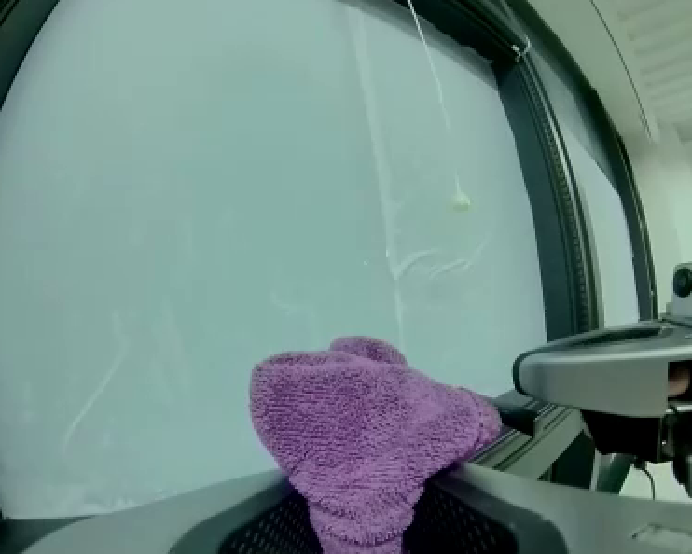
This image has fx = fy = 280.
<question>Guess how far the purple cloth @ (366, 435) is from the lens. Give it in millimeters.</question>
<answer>Relative to the camera, the purple cloth @ (366, 435) sits at a depth of 72 mm.</answer>
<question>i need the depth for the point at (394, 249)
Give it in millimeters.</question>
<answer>The point at (394, 249) sits 314 mm from the camera.</answer>
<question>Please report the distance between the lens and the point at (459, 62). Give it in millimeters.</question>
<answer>The range from the camera to the point at (459, 62) is 495 mm.</answer>
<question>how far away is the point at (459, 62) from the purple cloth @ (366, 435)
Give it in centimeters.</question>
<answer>Between the purple cloth @ (366, 435) and the point at (459, 62), the distance is 68.8 cm.</answer>
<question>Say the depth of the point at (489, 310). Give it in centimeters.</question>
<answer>Relative to the camera, the point at (489, 310) sits at a depth of 38.7 cm.</answer>
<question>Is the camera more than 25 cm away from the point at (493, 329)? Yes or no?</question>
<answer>Yes.</answer>
